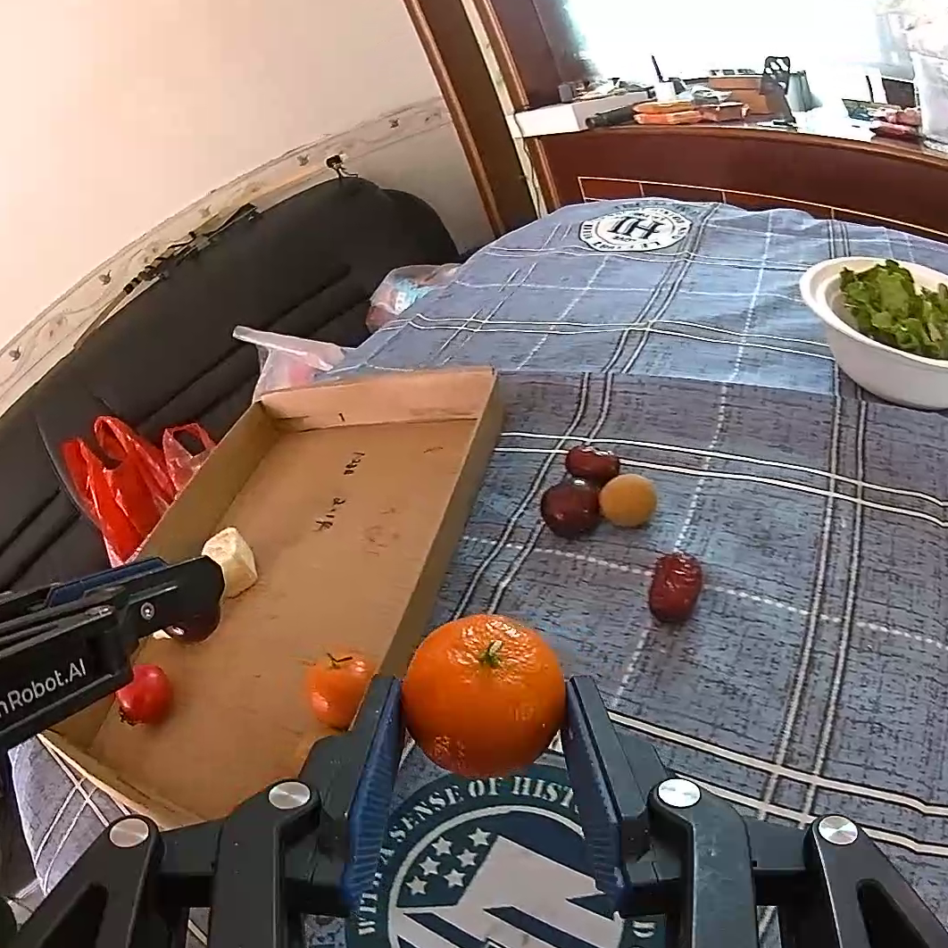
Q1. Is the small orange fruit @ (481, 690) narrow enough to fit between gripper fingers opened all the way to 2 centimetres?
A1. no

Q2. Across the image, toward the small orange fruit @ (481, 690), which way does the blue plaid cloth @ (927, 642) need to go? Left or right?
A2. left

Q3. To get to the blue plaid cloth @ (927, 642), must the red tomato @ (144, 702) move right or left in the picture?
A3. right

